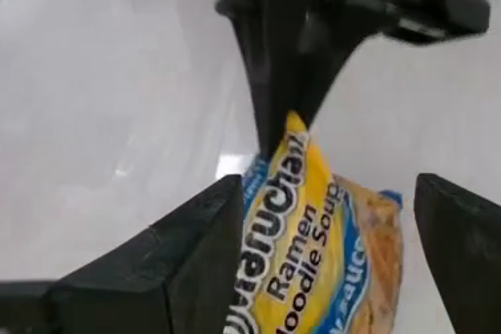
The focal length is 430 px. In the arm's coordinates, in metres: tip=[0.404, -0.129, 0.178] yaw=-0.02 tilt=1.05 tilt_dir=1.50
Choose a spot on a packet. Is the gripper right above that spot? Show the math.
Packet: pixel (307, 258)
Spot straight below the gripper: (303, 288)
Error right in the picture ≈ 0.002 m
Error up in the picture ≈ 0.010 m
Picture right, in the arm's axes = (cos(yaw), sin(yaw)) = (cos(-0.02), sin(-0.02)) = (1.000, -0.020)
Picture up, in the arm's axes = (-sin(yaw), cos(yaw)) = (0.020, 1.000)
Move = error right · picture right + error up · picture up = 0.002 · (1.000, -0.020) + 0.010 · (0.020, 1.000) = (0.002, 0.010) m
New position = tip + move = (0.404, -0.129) + (0.002, 0.010) = (0.406, -0.119) m
Length of the move = √(0.002² + 0.010²) = 0.010 m
Lined up (within 0.02 m)? 0.010 < 0.02, so yes
